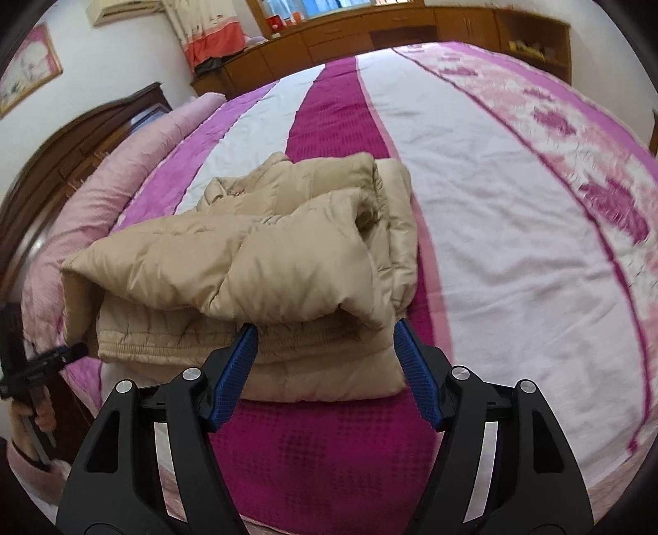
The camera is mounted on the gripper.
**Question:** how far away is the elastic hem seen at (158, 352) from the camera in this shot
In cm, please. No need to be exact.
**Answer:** 15 cm

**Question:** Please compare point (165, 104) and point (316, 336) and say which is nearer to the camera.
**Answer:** Point (316, 336)

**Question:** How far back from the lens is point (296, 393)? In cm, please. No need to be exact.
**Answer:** 15 cm

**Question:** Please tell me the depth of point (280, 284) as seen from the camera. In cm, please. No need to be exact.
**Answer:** 11 cm

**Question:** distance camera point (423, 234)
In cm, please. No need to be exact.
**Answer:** 22 cm

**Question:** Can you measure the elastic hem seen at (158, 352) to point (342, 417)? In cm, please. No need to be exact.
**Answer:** 14 cm

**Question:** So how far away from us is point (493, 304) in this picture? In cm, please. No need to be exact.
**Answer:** 16 cm

